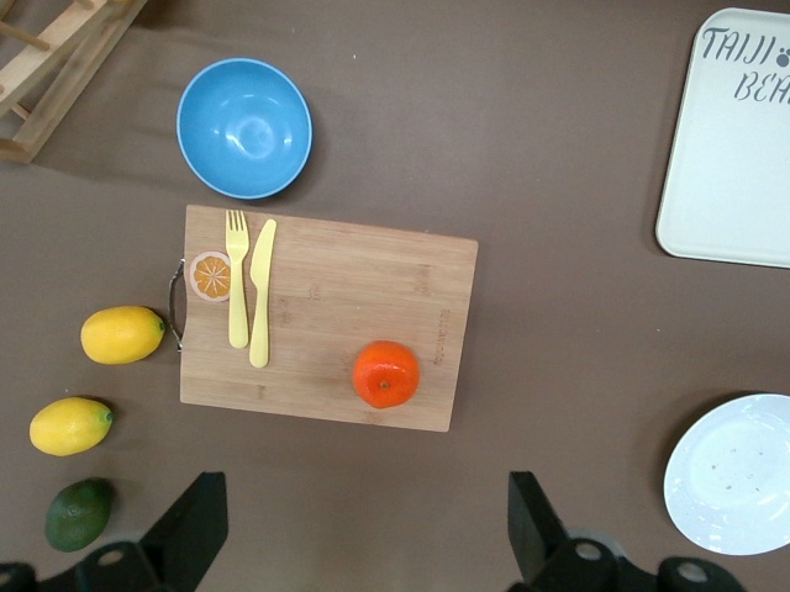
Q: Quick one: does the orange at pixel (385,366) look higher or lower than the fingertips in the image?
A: In the image, the orange at pixel (385,366) appears higher than the fingertips.
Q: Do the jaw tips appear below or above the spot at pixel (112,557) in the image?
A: In the image, the jaw tips are above the spot at pixel (112,557).
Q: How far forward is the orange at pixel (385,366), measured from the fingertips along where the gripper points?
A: 0.348m more.
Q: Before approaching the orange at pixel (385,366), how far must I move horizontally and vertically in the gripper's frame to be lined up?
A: Move the gripper 0.005m to the left and 0.039m down.
